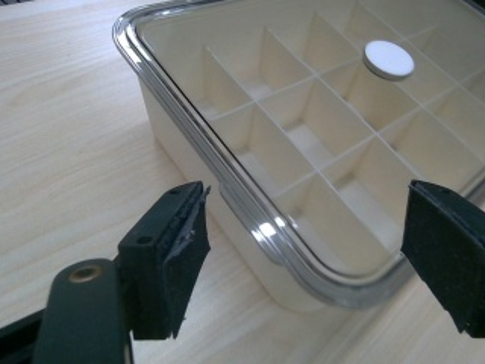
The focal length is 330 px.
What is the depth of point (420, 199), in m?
0.090
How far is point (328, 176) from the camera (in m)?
0.226
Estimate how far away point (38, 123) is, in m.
0.231
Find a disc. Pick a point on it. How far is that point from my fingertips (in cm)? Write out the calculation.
Where the fingertips would meet: pixel (302, 204), depth ≈ 11.4 cm
Disc: pixel (388, 58), depth ≈ 21.8 cm
Forward = object depth − fingertip depth = 21.8 − 11.4 = 10.4 cm
Right of the fingertips ≈ 6.7 cm
Down from the fingertips ≈ -9.0 cm
Straight-line distance = √(forward² + right² + down²) = √(10.4² + 6.7² + (-9.0)²) = 15.3 cm
